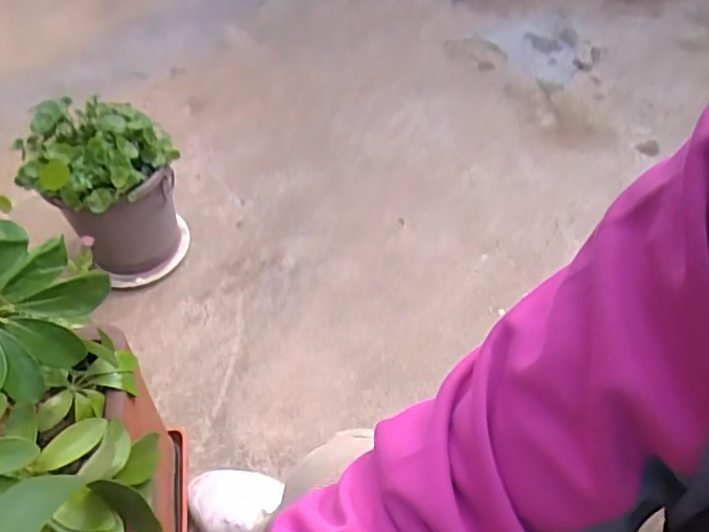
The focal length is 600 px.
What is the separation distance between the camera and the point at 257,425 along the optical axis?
87.9cm

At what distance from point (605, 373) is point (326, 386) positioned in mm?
723

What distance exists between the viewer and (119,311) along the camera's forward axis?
1.002 metres

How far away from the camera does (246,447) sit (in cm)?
85.7

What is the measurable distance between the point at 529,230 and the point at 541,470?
910 millimetres

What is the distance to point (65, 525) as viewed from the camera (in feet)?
1.498

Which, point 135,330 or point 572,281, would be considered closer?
point 572,281

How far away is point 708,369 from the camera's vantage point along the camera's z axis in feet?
0.641

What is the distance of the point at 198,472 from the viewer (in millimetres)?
829

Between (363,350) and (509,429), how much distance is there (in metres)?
0.738

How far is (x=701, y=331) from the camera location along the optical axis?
0.642 ft

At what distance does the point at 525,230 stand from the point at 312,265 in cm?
39.7

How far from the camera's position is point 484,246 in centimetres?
108.2

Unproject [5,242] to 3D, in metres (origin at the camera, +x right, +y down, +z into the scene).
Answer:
(-0.254, -0.017, 0.436)

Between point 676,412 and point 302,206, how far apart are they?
1048mm

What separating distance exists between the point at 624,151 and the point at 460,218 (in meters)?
0.419

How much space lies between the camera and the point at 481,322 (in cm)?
99.3

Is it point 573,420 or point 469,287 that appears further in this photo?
point 469,287

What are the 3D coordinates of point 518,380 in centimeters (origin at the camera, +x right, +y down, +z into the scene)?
(7.0, 4.9, 25.4)

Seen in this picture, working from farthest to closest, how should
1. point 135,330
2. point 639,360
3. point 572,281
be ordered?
point 135,330
point 572,281
point 639,360

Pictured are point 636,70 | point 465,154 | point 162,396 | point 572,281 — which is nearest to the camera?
point 572,281

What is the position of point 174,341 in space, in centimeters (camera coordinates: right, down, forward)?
(-29.7, 12.5, 98.9)

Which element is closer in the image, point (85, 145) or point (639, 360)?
point (639, 360)
